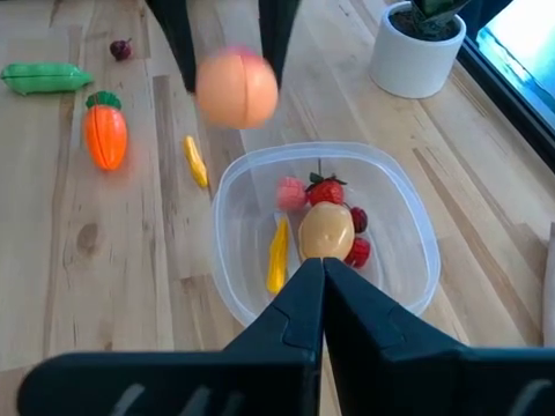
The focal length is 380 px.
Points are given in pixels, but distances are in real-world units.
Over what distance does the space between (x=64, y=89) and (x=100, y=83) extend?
0.131 ft

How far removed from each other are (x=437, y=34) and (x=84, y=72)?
16.67 inches

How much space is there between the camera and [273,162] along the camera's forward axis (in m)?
0.387

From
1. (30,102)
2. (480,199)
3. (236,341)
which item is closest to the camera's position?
(236,341)

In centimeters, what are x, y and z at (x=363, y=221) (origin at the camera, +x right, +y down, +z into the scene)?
(7.7, 1.2, 33.5)

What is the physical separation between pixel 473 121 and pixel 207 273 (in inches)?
14.83

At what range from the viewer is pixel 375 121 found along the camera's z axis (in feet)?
1.479

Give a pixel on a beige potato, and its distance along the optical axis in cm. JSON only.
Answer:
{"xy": [325, 231], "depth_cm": 30.0}

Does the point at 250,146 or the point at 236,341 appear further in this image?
the point at 250,146

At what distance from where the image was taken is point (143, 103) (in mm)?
443

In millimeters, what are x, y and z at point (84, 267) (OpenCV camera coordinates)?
(-162, 50, 318)

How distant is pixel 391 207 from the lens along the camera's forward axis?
0.374 m

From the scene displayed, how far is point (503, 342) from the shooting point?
0.979ft

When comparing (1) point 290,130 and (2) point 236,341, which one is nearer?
(2) point 236,341

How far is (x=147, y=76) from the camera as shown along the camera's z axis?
0.475m

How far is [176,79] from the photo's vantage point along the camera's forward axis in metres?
0.475

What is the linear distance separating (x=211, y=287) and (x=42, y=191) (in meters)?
0.194

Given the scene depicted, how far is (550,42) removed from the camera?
2082mm
